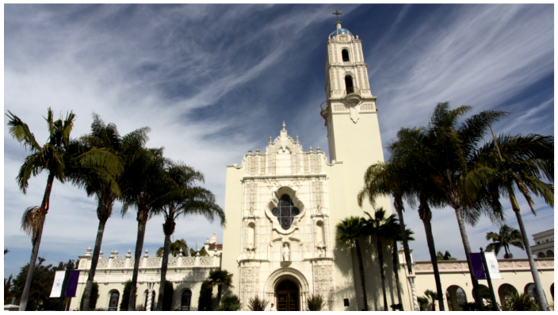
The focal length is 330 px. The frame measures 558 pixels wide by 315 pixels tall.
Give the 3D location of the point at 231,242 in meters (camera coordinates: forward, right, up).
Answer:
(22.92, -3.31, -5.95)

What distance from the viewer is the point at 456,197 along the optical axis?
14.5 metres

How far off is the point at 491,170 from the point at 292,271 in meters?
14.0

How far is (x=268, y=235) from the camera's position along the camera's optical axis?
2312cm

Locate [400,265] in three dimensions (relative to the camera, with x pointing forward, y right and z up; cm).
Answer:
(2231, 830, -736)

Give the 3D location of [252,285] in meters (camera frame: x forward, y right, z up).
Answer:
(21.42, -1.74, -8.36)

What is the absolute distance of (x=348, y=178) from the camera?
25469 millimetres

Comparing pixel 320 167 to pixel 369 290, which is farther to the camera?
pixel 320 167

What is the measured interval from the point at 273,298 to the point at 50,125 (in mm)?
16605

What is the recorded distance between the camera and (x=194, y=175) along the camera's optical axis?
20.1 metres

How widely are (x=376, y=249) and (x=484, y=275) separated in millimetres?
10172

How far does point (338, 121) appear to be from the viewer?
28281 millimetres

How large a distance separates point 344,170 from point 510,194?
45.7 ft

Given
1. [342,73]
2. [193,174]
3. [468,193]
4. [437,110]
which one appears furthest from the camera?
[342,73]

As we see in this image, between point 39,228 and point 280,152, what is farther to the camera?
point 280,152

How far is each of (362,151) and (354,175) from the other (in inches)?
93.9

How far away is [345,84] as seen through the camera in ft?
103

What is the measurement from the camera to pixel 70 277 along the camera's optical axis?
11695 mm

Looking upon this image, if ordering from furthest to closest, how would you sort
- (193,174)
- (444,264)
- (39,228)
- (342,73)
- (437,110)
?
(342,73)
(444,264)
(193,174)
(437,110)
(39,228)

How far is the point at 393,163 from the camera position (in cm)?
1630

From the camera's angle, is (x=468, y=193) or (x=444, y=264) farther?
(x=444, y=264)

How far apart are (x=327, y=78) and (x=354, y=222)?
16.9m

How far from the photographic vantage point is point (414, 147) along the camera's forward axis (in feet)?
50.3
